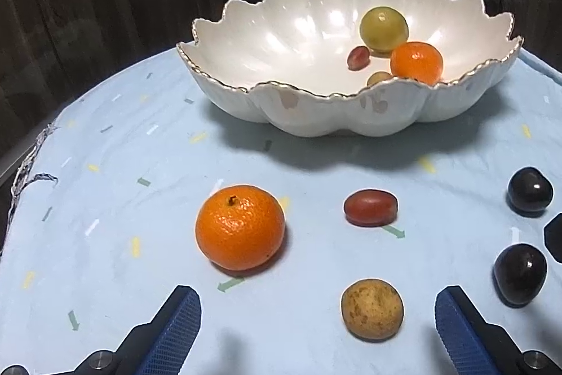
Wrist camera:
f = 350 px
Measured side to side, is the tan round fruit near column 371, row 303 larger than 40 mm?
no
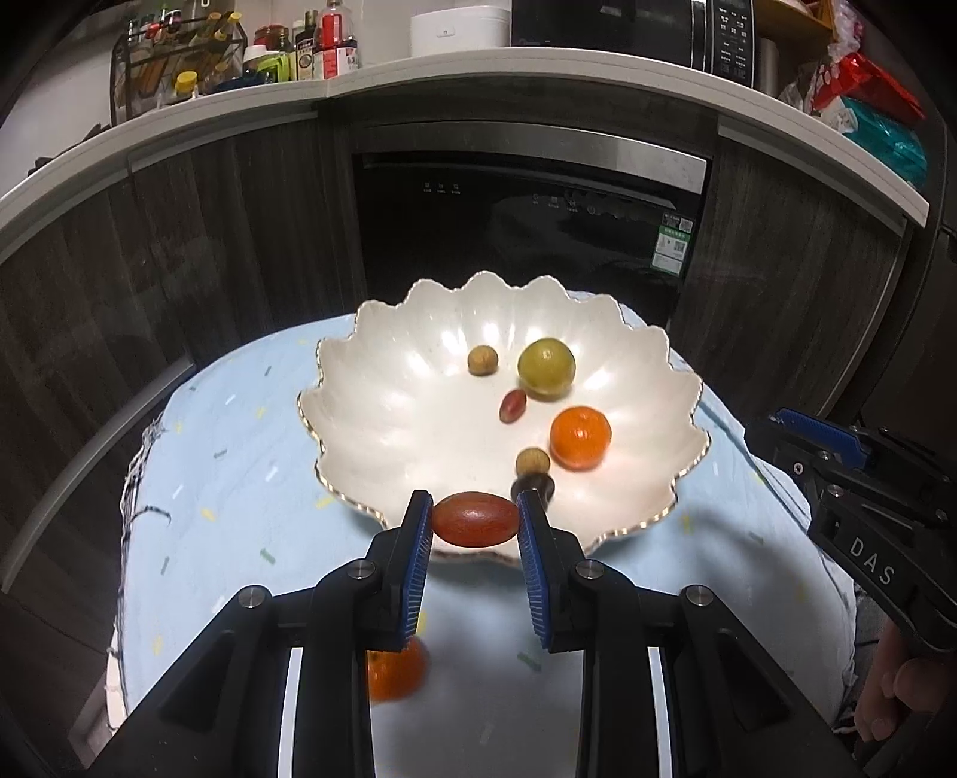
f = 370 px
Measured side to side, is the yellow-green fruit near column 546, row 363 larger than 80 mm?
no
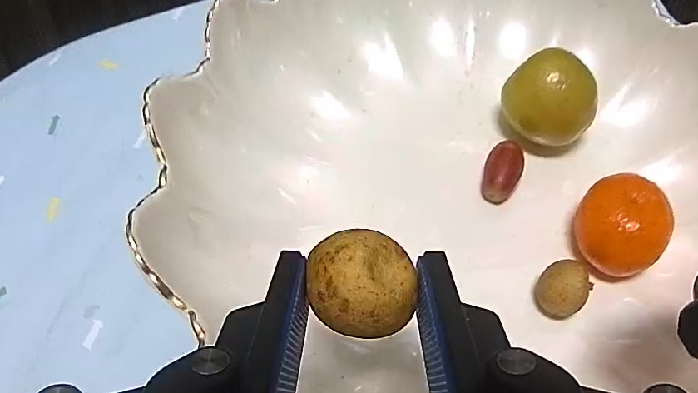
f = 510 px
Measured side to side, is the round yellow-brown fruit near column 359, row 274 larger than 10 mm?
yes
